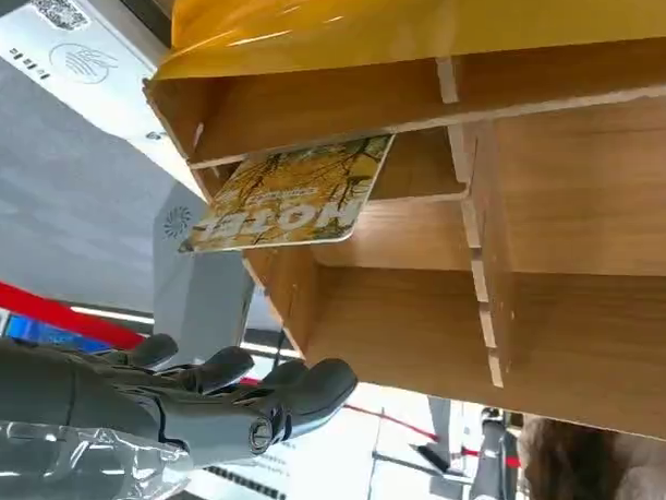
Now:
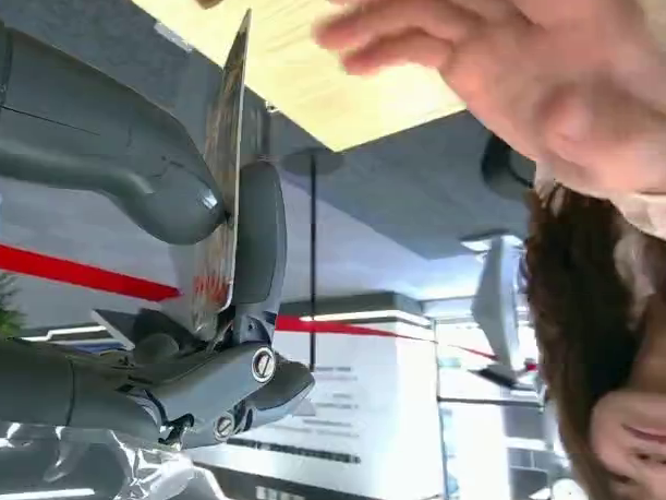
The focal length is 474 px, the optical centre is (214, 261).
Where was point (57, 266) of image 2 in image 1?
[40, 306]
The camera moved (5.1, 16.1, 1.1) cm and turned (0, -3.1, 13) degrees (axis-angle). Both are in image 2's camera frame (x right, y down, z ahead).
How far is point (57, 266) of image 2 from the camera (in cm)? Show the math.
In image 1: (40, 306)
Lens distortion: small
Without the rotation = (40, 306) rotated by (0, 3.1, -13) degrees = (83, 340)
Shift in y = 340 - 266 = 74 px
Pixels from centre = 340 - 261 = 79 px
Depth = (focal length * move down - pixels from centre * move ahead) / shift = (474 * 16.1 - 79 * 1.1) / 74 = (7631.4 - 86.9) / 74 = 7544.5 / 74 = 102.0 cm
